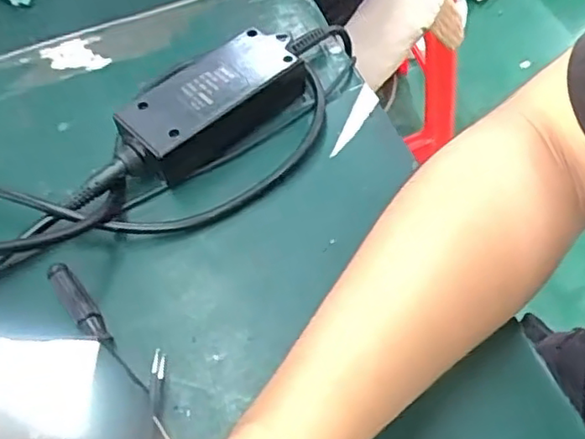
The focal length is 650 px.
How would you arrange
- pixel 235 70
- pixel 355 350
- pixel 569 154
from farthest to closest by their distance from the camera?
1. pixel 235 70
2. pixel 569 154
3. pixel 355 350

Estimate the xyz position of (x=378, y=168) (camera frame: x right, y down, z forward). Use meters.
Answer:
(0.055, -0.033, 0.412)

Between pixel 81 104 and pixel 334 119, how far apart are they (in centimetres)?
17.5

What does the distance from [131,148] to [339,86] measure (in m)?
0.14

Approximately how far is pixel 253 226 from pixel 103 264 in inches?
3.57

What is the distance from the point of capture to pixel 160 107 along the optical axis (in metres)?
0.41

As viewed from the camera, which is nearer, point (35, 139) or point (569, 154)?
point (569, 154)

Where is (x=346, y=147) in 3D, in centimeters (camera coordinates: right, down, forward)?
(3.5, -4.7, 42.0)

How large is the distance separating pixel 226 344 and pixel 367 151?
0.15 m

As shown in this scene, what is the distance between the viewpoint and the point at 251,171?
41.0cm

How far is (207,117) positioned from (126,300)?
11.9 cm

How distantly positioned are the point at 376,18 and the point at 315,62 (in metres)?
0.44

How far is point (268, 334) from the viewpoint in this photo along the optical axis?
35.6cm

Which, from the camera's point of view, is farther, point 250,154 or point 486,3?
point 486,3

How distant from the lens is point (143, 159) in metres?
0.40

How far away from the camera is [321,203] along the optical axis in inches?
15.72

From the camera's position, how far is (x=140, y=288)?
37.9 centimetres

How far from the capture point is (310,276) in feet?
1.23

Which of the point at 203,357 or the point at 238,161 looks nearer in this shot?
the point at 203,357

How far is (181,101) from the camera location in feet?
1.33

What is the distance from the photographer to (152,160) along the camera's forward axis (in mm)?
405

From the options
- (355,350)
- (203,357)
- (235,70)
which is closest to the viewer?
(355,350)

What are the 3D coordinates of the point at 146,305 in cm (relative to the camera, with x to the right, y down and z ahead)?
(-8.3, 4.9, 37.3)
